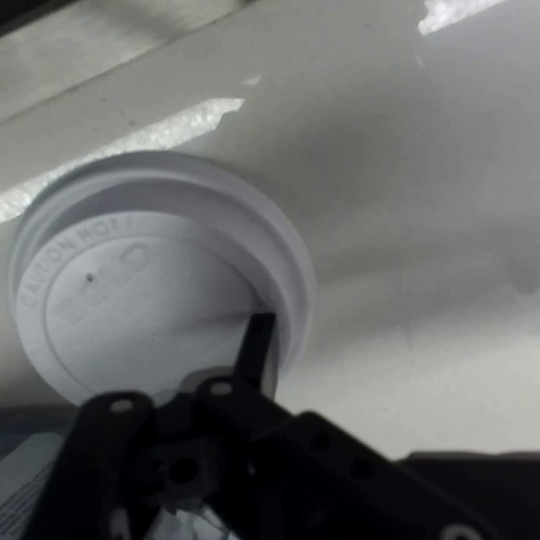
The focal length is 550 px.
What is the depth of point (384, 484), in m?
0.079
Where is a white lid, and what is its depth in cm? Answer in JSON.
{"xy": [158, 250], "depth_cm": 14.7}
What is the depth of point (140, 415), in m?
0.103
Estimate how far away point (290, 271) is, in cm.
15.8
